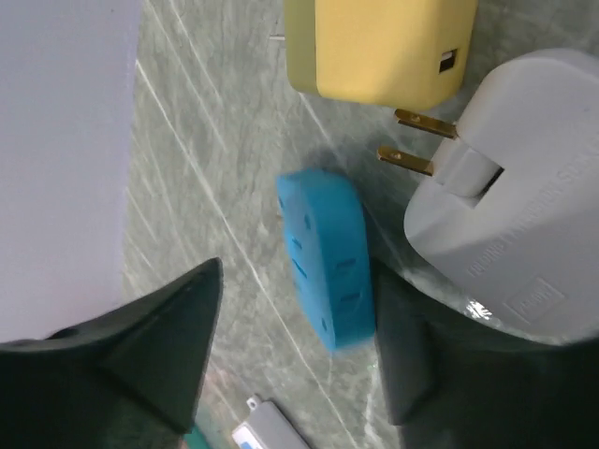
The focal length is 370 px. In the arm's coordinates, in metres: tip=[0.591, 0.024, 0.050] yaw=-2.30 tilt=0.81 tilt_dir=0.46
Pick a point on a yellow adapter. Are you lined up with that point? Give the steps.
Yellow adapter: at (379, 47)
Where the gripper would land if it went straight down: (299, 264)
Offset right in the picture ≈ 0.029 m
Offset up in the picture ≈ 0.085 m
Picture right, in the arm's axes = (cos(yaw), sin(yaw)) = (cos(-2.30), sin(-2.30)) = (-0.666, -0.746)
Picture up, in the arm's axes = (-sin(yaw), cos(yaw)) = (0.746, -0.666)
Move = offset right * picture right + offset up * picture up = 0.029 * (-0.666, -0.746) + 0.085 * (0.746, -0.666) = (0.044, -0.078) m
New position = tip + move = (0.591, 0.024) + (0.044, -0.078) = (0.635, -0.054) m
Distance to move = sqrt(0.044^2 + (-0.078)^2) = 0.090 m
Lined up (within 0.02 m)? 0.090 >= 0.02, so no
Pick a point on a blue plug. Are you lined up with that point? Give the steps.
Blue plug: at (326, 257)
Where the gripper would land if it went straight down: (299, 264)
Offset right in the picture ≈ 0.020 m
Offset up in the picture ≈ 0.019 m
Picture right, in the arm's axes = (cos(yaw), sin(yaw)) = (cos(-2.30), sin(-2.30)) = (-0.666, -0.746)
Picture up, in the arm's axes = (-sin(yaw), cos(yaw)) = (0.746, -0.666)
Move = offset right * picture right + offset up * picture up = 0.020 * (-0.666, -0.746) + 0.019 * (0.746, -0.666) = (0.001, -0.028) m
New position = tip + move = (0.591, 0.024) + (0.001, -0.028) = (0.592, -0.004) m
Distance to move = sqrt(0.001^2 + (-0.028)^2) = 0.028 m
Lined up (within 0.02 m)? 0.028 >= 0.02, so no
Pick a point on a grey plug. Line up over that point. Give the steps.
Grey plug: at (523, 207)
Where the gripper would land if it went straight down: (299, 264)
Offset right in the picture ≈ 0.067 m
Offset up in the picture ≈ 0.052 m
Picture right, in the arm's axes = (cos(yaw), sin(yaw)) = (cos(-2.30), sin(-2.30)) = (-0.666, -0.746)
Picture up, in the arm's axes = (-sin(yaw), cos(yaw)) = (0.746, -0.666)
Move = offset right * picture right + offset up * picture up = 0.067 * (-0.666, -0.746) + 0.052 * (0.746, -0.666) = (-0.006, -0.085) m
New position = tip + move = (0.591, 0.024) + (-0.006, -0.085) = (0.585, -0.061) m
Distance to move = sqrt((-0.006)^2 + (-0.085)^2) = 0.085 m
Lined up before the move (within 0.02 m)? 0.085 >= 0.02, so no
